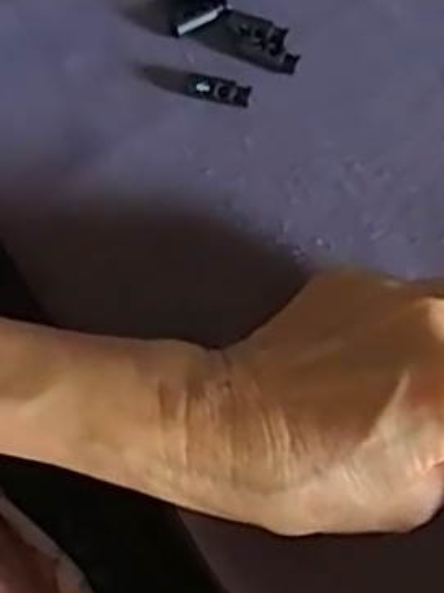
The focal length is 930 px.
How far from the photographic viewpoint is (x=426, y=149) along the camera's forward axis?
365 mm

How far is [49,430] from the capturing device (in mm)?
262

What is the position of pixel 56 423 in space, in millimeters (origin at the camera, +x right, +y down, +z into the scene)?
(-47, 36, 261)

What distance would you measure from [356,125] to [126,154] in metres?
0.089

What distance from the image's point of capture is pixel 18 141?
34.2 cm

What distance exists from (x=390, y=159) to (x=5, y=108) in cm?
14.8

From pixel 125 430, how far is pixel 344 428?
6.0cm

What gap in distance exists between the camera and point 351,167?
358 mm

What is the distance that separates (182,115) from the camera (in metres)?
0.354

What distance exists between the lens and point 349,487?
0.265m

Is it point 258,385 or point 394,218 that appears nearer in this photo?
point 258,385

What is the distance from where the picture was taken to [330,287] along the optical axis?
29.1 cm

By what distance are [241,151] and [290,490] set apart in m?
0.142

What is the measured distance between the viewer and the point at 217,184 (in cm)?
34.8

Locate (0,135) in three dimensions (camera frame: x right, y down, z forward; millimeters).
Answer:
(-84, -61, 343)

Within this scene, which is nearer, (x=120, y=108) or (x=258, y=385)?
(x=258, y=385)

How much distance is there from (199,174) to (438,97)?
0.331 feet

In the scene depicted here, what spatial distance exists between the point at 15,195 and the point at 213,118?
81mm

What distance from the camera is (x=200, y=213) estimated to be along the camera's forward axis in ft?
1.133

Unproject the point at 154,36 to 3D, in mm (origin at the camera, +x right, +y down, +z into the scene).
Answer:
(-27, -103, 364)
